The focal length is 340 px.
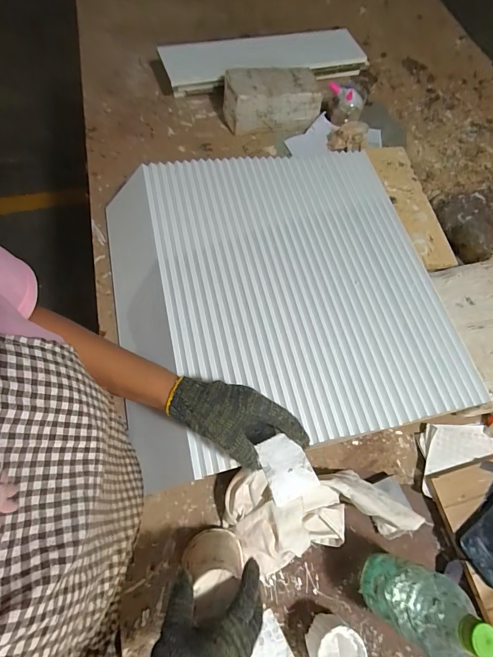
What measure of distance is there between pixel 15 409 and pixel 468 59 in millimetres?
1443

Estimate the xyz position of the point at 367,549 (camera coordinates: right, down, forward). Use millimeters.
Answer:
(185, 339, 514)

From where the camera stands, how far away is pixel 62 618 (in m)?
0.219

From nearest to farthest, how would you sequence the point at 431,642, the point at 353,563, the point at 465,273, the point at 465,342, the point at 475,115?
the point at 431,642 < the point at 353,563 < the point at 465,342 < the point at 465,273 < the point at 475,115

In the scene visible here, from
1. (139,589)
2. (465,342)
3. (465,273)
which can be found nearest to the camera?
(139,589)

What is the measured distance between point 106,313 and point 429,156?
881 millimetres

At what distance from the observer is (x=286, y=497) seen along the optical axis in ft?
1.255

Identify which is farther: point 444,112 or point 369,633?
point 444,112

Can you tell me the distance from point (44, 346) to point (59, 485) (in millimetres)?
101

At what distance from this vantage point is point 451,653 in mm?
342

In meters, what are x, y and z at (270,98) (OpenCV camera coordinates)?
(0.056, -0.538, 0.809)

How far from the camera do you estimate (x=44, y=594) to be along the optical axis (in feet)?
0.655

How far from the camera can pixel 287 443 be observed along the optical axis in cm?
41.0

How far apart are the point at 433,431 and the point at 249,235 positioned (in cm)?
47.2

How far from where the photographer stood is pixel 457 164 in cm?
87.3

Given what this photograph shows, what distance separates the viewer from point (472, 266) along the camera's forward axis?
64.1 centimetres

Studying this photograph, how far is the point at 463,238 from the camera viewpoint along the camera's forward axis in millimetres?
726

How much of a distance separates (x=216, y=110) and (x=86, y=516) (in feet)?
3.140

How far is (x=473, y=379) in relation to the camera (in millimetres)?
533

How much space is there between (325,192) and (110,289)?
44.3 centimetres

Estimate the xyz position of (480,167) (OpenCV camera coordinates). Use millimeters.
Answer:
(604, -414, 875)

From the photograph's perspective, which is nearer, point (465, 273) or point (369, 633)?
point (369, 633)

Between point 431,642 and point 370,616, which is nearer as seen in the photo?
point 431,642
